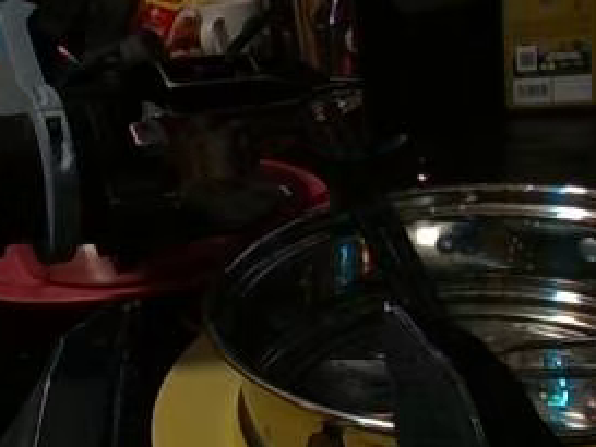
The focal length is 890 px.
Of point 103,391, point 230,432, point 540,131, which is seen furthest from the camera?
point 540,131

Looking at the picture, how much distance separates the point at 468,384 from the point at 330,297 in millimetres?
238

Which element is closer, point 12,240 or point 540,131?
point 12,240

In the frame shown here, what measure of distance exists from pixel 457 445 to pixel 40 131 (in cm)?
24.0

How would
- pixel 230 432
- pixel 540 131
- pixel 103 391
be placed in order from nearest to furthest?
pixel 103 391 → pixel 230 432 → pixel 540 131

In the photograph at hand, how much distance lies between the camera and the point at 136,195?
317 millimetres

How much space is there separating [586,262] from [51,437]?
271mm

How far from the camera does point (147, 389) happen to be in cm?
34.0

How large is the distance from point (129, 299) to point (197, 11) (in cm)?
56.1

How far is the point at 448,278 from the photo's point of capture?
0.333 metres

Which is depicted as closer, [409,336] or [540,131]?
[409,336]

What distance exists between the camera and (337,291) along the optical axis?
0.331 metres

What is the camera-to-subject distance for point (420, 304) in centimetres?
30.7

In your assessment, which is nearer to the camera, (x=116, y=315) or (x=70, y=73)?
(x=116, y=315)

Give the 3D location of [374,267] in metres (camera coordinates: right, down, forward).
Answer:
(0.027, 0.015, 0.329)

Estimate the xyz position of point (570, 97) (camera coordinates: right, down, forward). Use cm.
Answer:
(19.3, -9.2, 65.7)

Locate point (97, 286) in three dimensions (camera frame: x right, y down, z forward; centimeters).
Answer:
(-9.7, 3.0, 41.8)

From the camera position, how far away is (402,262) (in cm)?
32.1

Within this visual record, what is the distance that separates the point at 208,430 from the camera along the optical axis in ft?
0.958

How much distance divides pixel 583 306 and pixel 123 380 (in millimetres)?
251

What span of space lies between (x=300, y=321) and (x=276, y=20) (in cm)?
39.2

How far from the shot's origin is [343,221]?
0.340 meters

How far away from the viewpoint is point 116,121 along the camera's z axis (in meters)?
0.321
